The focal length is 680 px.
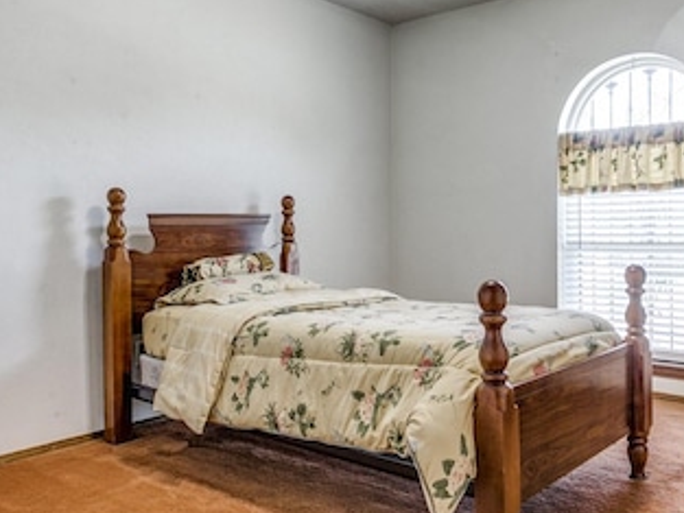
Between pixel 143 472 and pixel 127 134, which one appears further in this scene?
pixel 127 134

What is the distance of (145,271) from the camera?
3733 millimetres

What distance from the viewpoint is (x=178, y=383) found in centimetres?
321

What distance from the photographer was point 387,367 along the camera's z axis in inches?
94.7

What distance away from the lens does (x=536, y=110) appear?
4.57m

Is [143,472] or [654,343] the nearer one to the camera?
[143,472]

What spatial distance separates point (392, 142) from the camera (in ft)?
17.9

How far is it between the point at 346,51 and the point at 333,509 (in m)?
3.52

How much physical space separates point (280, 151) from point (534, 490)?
10.1 feet

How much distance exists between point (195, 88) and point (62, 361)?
5.62ft

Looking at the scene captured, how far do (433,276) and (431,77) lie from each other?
4.99 feet

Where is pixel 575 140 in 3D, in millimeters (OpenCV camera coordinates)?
(1548, -764, 4383)

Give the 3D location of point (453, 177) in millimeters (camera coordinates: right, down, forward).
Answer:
(842, -588, 5038)

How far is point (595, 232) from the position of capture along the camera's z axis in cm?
439

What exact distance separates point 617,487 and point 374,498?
0.98m

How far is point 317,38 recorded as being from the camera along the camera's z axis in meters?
4.90

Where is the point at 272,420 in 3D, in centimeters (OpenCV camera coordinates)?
(-27, 64, 275)

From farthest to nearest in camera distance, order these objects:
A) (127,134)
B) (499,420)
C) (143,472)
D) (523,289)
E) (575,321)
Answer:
(523,289)
(127,134)
(143,472)
(575,321)
(499,420)

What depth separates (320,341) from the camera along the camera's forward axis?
266cm

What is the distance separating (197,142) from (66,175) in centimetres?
83

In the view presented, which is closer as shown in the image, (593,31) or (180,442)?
(180,442)

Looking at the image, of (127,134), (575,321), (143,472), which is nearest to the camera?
(575,321)

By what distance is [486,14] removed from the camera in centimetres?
483
